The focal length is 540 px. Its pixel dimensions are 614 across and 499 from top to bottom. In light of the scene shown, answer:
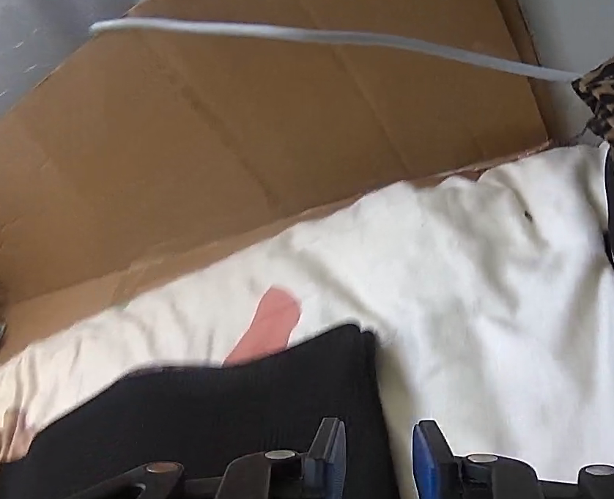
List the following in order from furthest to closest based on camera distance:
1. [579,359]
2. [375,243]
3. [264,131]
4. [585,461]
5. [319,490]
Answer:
[264,131]
[375,243]
[579,359]
[585,461]
[319,490]

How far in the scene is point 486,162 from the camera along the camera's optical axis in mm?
366

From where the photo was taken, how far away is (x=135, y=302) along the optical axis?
468 mm

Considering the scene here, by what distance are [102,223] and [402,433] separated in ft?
1.36

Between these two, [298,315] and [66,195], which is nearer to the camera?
[298,315]

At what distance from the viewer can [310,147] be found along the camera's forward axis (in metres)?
0.40

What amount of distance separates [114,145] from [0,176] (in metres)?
0.20

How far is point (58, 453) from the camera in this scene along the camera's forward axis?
0.950 ft

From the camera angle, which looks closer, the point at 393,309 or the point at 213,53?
the point at 393,309

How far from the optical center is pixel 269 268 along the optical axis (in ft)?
1.24

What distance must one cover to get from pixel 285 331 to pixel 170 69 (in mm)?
208

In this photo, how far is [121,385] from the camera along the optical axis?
290 millimetres

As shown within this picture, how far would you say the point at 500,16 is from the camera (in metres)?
0.28

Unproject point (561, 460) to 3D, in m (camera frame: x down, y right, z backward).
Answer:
(0.081, 0.098, -0.185)

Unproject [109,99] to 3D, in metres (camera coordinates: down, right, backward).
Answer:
(-0.125, -0.165, -0.421)

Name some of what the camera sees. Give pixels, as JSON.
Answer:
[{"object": "grey cable", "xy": [314, 37]}]

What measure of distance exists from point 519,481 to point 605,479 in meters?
0.01

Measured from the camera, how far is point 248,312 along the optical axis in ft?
1.20
